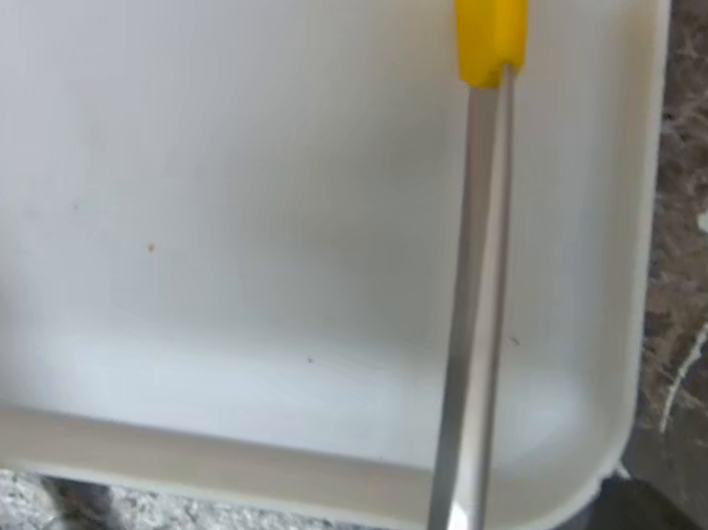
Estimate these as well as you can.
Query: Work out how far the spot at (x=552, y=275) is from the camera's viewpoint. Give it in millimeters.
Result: approx. 177 millimeters
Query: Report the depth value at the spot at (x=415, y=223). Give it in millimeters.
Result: approx. 173 millimeters
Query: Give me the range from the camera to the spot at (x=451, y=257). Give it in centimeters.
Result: approx. 17.5 centimeters
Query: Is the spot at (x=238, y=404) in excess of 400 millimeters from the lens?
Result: no
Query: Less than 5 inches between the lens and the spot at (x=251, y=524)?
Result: no
